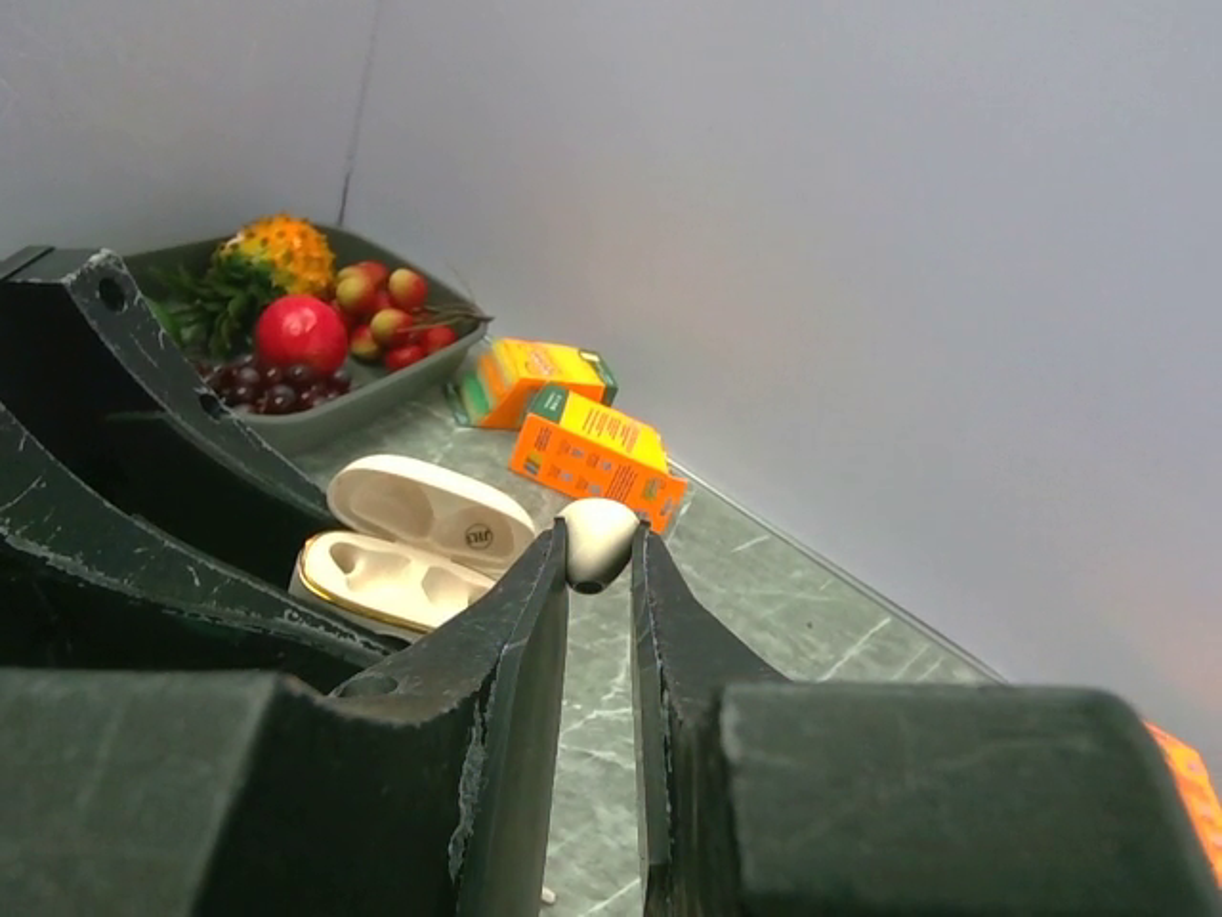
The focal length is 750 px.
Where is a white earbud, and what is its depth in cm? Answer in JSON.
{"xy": [600, 524], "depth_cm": 14.1}
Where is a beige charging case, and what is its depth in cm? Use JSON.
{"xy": [434, 535], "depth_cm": 19.3}
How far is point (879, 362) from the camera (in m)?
0.728
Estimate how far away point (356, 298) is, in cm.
73.6
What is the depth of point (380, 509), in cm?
18.7
